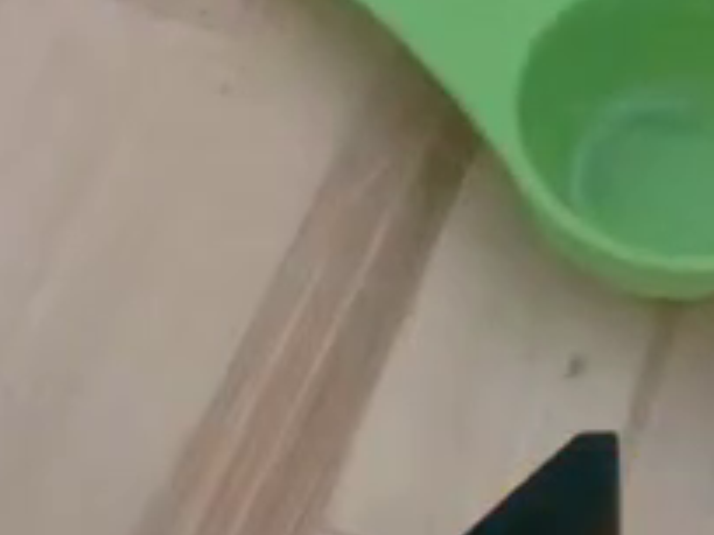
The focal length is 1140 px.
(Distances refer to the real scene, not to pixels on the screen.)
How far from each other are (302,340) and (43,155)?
0.057 meters

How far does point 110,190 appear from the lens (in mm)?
216

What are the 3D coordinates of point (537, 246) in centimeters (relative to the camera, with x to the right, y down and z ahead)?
(3.4, -0.4, 21.0)

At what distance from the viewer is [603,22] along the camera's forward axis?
0.656ft

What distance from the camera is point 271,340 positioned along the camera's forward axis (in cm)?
20.5

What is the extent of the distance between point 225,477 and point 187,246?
0.137ft

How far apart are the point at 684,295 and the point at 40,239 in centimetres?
11.2

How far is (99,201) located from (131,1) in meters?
0.041

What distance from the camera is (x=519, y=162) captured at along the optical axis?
7.24 inches

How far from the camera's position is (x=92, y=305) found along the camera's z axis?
0.209 meters

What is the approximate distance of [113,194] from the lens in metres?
0.216

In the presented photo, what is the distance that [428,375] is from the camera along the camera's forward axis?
0.663ft

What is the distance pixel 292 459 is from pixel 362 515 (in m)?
0.015

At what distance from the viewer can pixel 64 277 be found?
0.210 metres

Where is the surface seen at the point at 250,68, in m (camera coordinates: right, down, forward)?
(-0.019, -0.037, 0.224)

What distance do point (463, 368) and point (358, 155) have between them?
0.045 m

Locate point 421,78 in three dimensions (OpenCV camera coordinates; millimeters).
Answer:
(13, -36, 222)

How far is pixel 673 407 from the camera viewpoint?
198 mm
